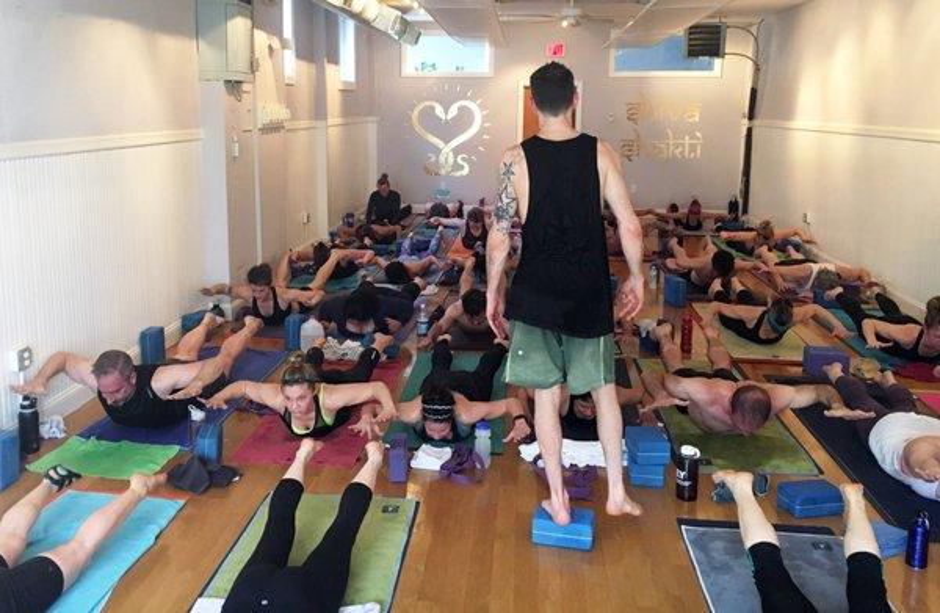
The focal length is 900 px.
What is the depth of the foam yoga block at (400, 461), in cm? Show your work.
Edges: (398, 433), (398, 483)
Actual size: about 27.5 cm
Apparent size = 483 - 433 = 50 px
Distance from the camera = focal length * actual size / apparent size = 900 * 27.5 / 50 = 495.0 cm
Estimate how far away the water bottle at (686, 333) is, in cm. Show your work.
Edges: (687, 310), (685, 357)
Actual size: about 40.3 cm
Apparent size = sqrt((687 - 685)^2 + (357 - 310)^2) = 47 px
Distance from the camera = focal length * actual size / apparent size = 900 * 40.3 / 47 = 771.7 cm
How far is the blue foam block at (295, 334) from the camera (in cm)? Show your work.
Edges: (297, 314), (289, 351)
Actual size: about 32.0 cm
Apparent size = sqrt((297 - 289)^2 + (351 - 314)^2) = 38 px
Distance from the camera = focal length * actual size / apparent size = 900 * 32.0 / 38 = 757.9 cm
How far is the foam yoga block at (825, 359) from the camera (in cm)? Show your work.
Edges: (802, 360), (850, 362)
Actual size: about 36.3 cm
Apparent size = sqrt((850 - 802)^2 + (362 - 360)^2) = 48 px
Distance from the camera = focal length * actual size / apparent size = 900 * 36.3 / 48 = 680.6 cm
